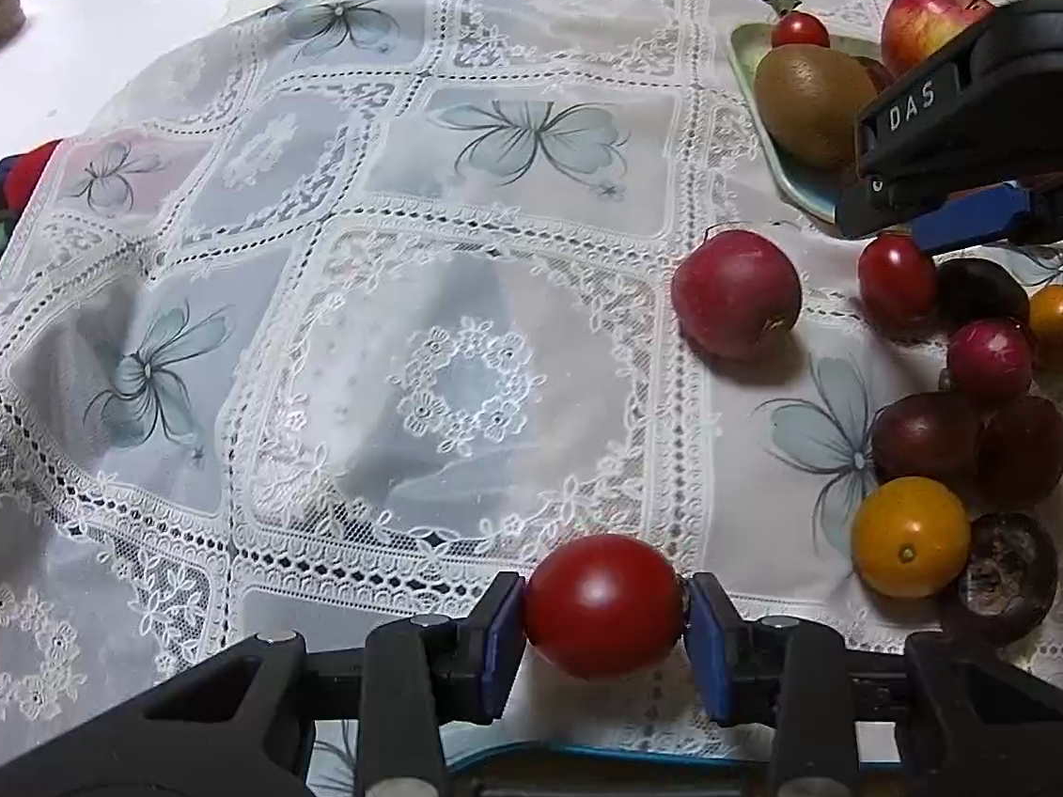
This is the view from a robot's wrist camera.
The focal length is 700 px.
If the lens is focused on the large red fruit at [734, 293], should I tell the photographer to turn the focus farther or nearer to sharpen the red tomato at [605, 605]? -> nearer
If this photo were rotated 180 degrees, which would then sit nearer the bottom edge, the red tomato at [605, 605] or the large red fruit at [734, 293]? -> the large red fruit
With a gradient filter shading the lower part of the frame, which of the red tomato at [605, 605] or the large red fruit at [734, 293] receives heavier shading? -> the red tomato
